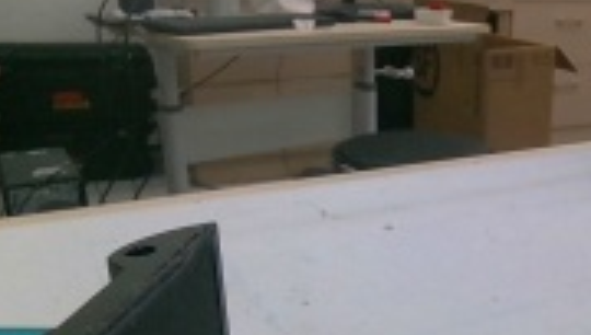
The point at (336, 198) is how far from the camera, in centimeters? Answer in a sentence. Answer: The point at (336, 198) sits 48.7 cm from the camera.
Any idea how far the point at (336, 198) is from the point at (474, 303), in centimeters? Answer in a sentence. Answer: The distance of the point at (336, 198) from the point at (474, 303) is about 18.5 cm.
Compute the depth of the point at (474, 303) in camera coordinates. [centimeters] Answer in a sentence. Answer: Seen from the camera, the point at (474, 303) lies at a depth of 31.5 cm.
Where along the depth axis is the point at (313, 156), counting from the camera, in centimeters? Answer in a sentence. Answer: The distance between the lens and the point at (313, 156) is 199.0 cm.
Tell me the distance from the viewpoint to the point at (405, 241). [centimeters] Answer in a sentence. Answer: The point at (405, 241) appears at a camera distance of 40.2 cm.
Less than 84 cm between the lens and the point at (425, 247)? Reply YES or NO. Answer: YES
